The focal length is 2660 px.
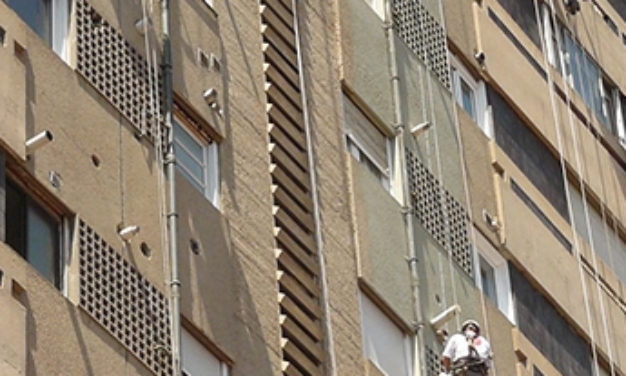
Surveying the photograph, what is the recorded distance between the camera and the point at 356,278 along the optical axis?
28.5m

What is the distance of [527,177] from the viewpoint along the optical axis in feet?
112

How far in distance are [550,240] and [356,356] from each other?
6658 millimetres

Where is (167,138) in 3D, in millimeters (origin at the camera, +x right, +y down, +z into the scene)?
(-1395, -471, 25587)

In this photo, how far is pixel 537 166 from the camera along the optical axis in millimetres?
34788

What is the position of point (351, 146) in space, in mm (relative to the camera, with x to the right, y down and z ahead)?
(427, -468, 29873)

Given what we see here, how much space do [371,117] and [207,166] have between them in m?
4.44

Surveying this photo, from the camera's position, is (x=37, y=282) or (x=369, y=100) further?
(x=369, y=100)

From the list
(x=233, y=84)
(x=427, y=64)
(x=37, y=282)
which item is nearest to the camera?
(x=37, y=282)

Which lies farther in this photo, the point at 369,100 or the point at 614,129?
the point at 614,129

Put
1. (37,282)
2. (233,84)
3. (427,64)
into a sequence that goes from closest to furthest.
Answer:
(37,282) → (233,84) → (427,64)

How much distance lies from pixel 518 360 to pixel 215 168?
6.45 m

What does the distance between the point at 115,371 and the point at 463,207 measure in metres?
9.50

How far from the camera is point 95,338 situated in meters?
23.2

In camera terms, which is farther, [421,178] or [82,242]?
[421,178]

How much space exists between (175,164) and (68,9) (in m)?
1.84

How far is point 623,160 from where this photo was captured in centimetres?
3757

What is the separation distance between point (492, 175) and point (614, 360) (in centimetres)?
308

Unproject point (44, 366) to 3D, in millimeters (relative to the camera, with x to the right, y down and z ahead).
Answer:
(-2244, 1486, 22300)

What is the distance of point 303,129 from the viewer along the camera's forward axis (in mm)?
28634

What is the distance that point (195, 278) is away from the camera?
82.7 ft

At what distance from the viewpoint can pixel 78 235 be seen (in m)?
23.7

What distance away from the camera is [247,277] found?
2615 centimetres
